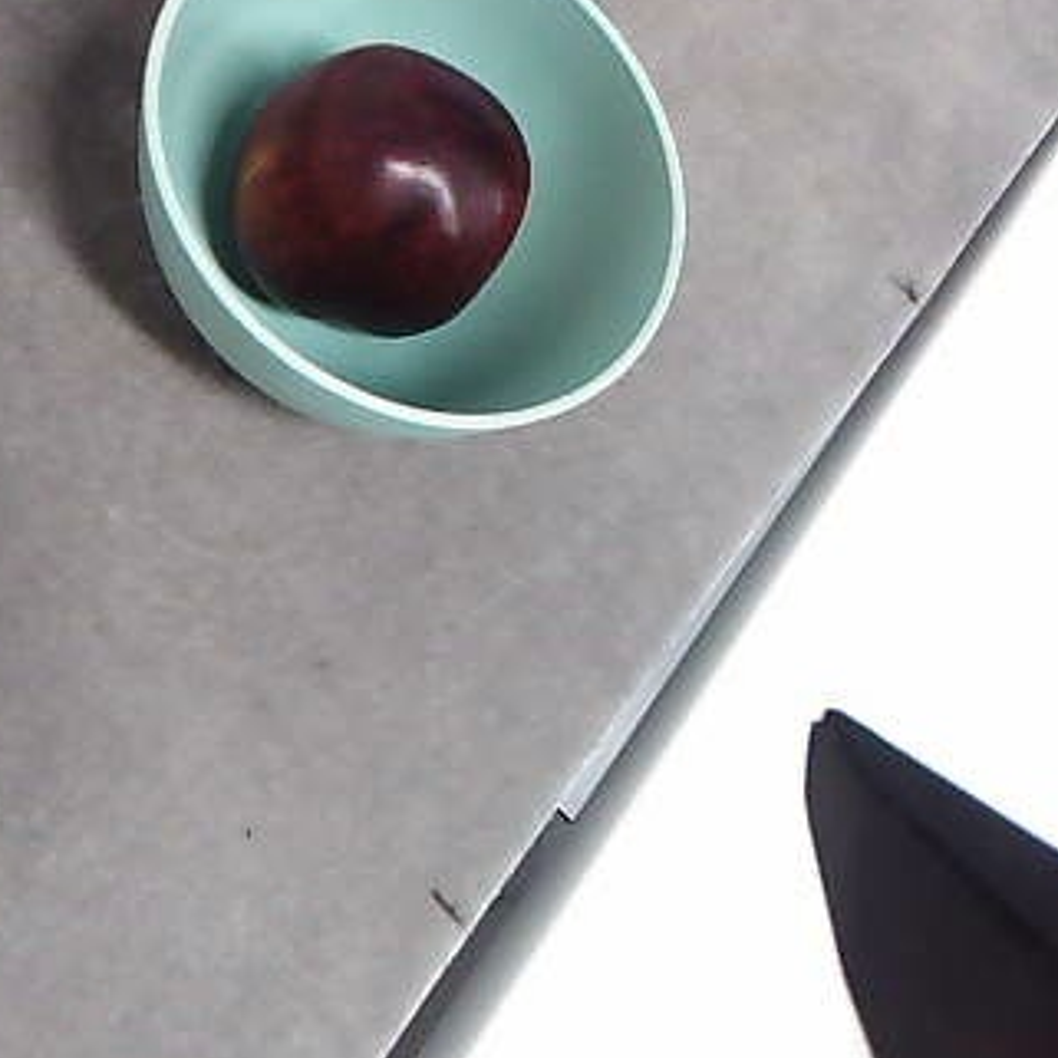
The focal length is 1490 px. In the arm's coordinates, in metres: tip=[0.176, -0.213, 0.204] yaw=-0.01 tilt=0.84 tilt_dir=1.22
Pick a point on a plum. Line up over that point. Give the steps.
Plum: at (380, 189)
Going straight down, the gripper lands at: (69, 939)
Error right in the image ≈ 0.041 m
Error up in the image ≈ 0.135 m
Image right, in the arm's axes = (cos(yaw), sin(yaw)) = (cos(-0.01), sin(-0.01)) = (1.000, -0.010)
Image up, in the arm's axes = (-sin(yaw), cos(yaw)) = (0.010, 1.000)
Move = error right × image right + error up × image up = 0.041 × (1.000, -0.010) + 0.135 × (0.010, 1.000) = (0.042, 0.135) m
Goal = tip + move = (0.176, -0.213) + (0.042, 0.135) = (0.218, -0.078) m
Length of the move = √(0.042² + 0.135²) = 0.141 m
Lined up to begin with (within 0.02 m)? 0.141 ≥ 0.02, so no
